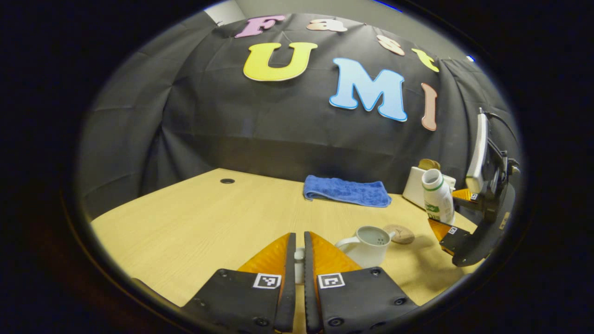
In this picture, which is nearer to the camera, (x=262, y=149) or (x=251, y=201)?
(x=251, y=201)

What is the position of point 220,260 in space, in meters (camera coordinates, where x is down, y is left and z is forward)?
(0.165, 0.121, 0.164)

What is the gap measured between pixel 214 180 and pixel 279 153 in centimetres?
30.4

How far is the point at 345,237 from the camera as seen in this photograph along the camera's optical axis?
27.9cm

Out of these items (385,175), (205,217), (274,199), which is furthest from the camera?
(385,175)

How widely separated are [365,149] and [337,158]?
0.136 metres

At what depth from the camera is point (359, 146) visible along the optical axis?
23.09 inches

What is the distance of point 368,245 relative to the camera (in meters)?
0.170

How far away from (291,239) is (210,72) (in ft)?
2.768

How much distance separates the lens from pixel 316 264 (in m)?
0.080

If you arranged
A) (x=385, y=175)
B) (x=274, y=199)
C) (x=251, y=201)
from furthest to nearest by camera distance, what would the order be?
(x=385, y=175) > (x=274, y=199) > (x=251, y=201)

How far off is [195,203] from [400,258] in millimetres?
513

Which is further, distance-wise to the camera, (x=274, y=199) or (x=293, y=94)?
(x=293, y=94)

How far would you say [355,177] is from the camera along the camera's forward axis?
62.1 centimetres

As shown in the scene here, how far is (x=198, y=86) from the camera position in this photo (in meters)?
0.496

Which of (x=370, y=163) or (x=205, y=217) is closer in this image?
(x=205, y=217)

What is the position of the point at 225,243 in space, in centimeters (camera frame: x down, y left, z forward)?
(15.2, 13.1, 21.1)

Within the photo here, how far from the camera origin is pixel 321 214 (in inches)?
15.10

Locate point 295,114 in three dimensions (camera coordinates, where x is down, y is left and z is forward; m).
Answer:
(-0.260, 0.007, 0.581)

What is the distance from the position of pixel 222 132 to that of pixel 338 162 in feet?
1.779

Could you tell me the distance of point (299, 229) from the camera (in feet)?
0.989

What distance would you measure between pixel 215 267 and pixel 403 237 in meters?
0.404

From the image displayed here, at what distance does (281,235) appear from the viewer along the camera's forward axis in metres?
0.270
